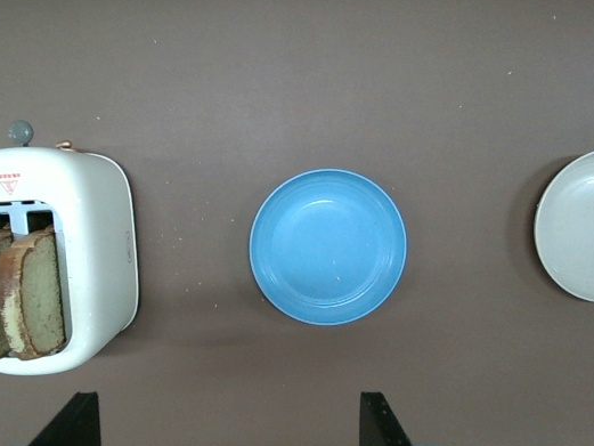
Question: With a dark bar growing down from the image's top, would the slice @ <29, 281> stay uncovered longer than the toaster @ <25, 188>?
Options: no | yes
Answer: yes

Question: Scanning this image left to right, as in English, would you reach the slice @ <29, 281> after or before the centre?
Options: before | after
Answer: before

